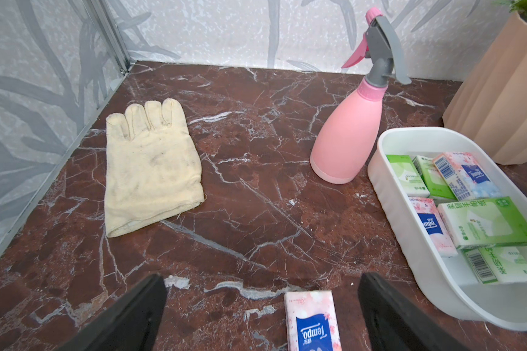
Which way could the beige glove slide in the image and risk hitting the pink spray bottle at pixel (346, 137), left or right?
=> right
Suppose the pink packet at pixel (423, 204) is rotated so it points at the beige glove. Does it then point right or left in the camera's view?
=> left
